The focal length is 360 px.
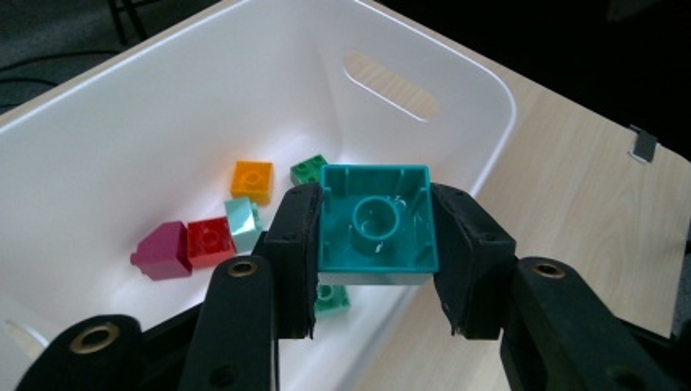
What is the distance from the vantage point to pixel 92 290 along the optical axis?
232 mm

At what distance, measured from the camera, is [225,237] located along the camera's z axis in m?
0.27

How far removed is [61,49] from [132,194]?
1.50 m

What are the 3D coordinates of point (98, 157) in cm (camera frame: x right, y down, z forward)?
(-14.0, -2.2, 19.9)

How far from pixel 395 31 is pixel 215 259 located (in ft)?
0.68

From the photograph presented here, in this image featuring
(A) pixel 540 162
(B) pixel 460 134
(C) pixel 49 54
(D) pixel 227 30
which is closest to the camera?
(D) pixel 227 30

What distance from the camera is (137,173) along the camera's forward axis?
227mm

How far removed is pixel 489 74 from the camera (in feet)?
0.69

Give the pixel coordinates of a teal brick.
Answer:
[377,219]

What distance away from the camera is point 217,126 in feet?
0.87

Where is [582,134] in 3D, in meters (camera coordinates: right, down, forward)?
(0.279, -0.072, 0.413)

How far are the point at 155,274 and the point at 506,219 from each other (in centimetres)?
30.5

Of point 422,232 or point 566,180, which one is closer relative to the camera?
point 422,232

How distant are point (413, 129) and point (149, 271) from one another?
22.2 centimetres

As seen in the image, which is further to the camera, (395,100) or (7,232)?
(395,100)

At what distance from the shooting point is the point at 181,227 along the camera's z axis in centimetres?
25.8

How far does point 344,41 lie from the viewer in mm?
264

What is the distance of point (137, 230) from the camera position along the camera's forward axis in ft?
0.82
